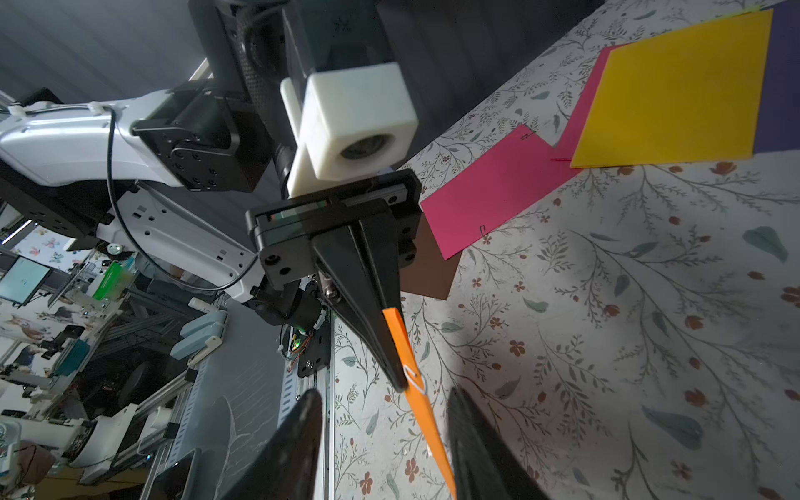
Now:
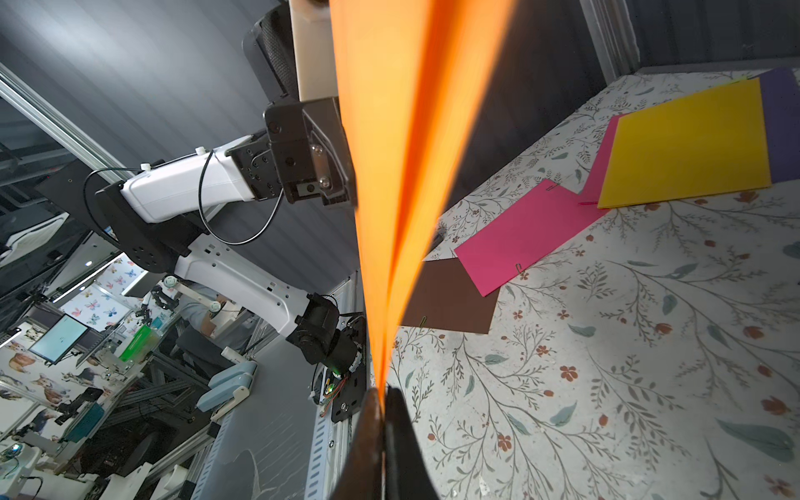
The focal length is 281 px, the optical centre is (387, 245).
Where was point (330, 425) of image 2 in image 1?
[297, 380]
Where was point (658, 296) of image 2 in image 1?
[612, 275]
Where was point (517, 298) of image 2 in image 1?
[477, 264]
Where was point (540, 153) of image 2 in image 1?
[520, 89]
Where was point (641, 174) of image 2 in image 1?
[621, 129]
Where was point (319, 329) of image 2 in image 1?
[276, 299]
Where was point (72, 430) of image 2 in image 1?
[60, 365]
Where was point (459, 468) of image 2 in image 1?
[410, 430]
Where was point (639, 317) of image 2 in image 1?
[591, 296]
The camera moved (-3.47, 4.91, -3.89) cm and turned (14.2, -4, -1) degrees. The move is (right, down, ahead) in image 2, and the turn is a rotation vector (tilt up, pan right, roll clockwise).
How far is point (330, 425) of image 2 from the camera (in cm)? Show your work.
Same point in image 1: (297, 380)
Lens distortion: small, but non-square pixels can throw off triangulation
Depth ~ 47.0 cm
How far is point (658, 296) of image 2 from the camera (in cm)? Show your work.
Same point in image 1: (612, 275)
Lens distortion: small
Corrected for the turn = (612, 275) rotated by (-14.2, 4, 1) degrees = (661, 358)
Parallax in y = 358 - 296 = 62 px
Pixels from centre = 358 - 245 = 113 px
Depth = (focal length * move down - pixels from centre * move ahead) / parallax = (281 * 4.91 - 113 * (-3.89)) / 62 = (1379.71 - (-439.57)) / 62 = 1819.28 / 62 = 29.3 cm
